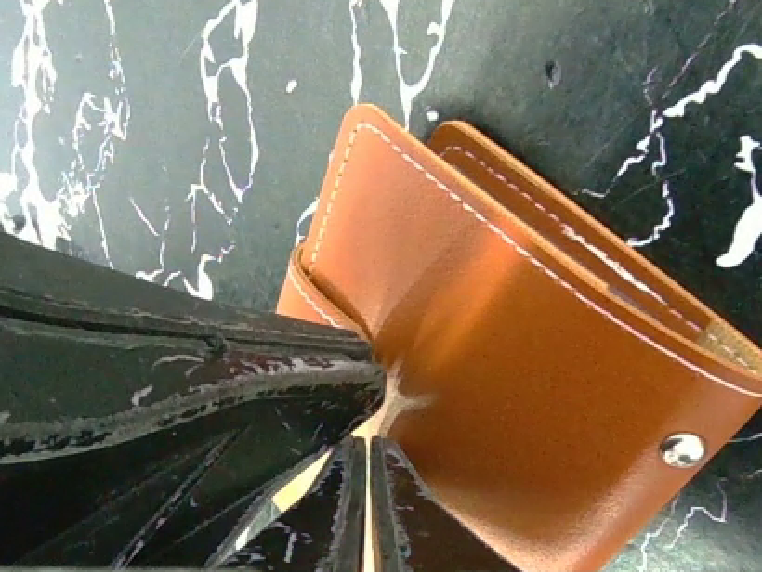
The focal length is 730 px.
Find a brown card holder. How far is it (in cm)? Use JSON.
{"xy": [567, 387], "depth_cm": 11.3}
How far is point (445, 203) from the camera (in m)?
0.120
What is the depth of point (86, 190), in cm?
23.5
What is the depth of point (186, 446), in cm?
10.3
